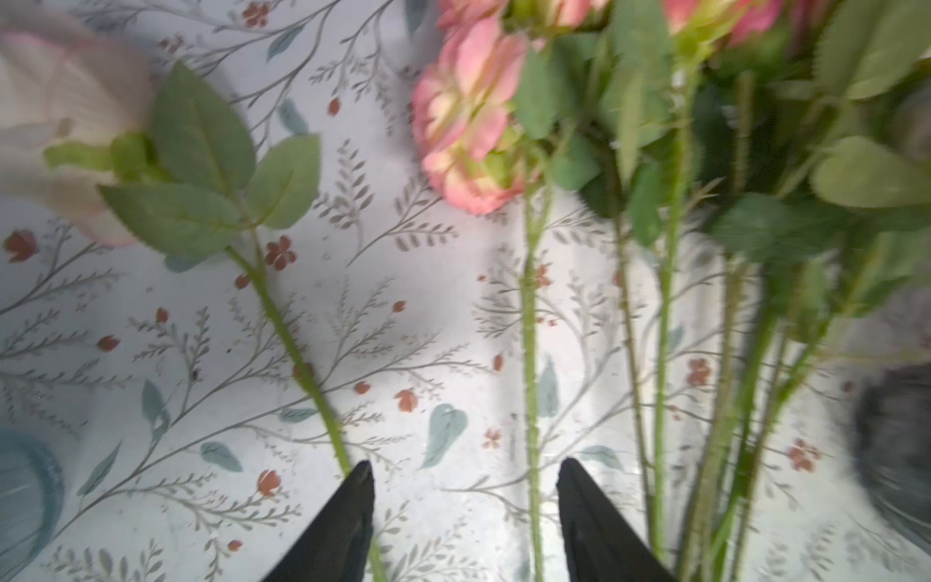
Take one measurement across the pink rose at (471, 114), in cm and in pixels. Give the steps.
Actual size ≈ 4.3 cm
Opposite edges: (413, 113), (508, 116)
Size in the image = √((508 - 413)² + (116 - 113)²) = 95 px
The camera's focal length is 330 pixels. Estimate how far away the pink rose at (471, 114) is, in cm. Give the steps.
Distance from the camera = focal length × actual size / size in the image = 330 × 4.3 / 95 = 14.9 cm
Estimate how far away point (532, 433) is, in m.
0.18
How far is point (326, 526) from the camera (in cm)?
6.9
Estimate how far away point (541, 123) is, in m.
0.15
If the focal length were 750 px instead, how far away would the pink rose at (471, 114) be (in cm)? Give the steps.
Distance from the camera = focal length × actual size / size in the image = 750 × 4.3 / 95 = 33.9 cm
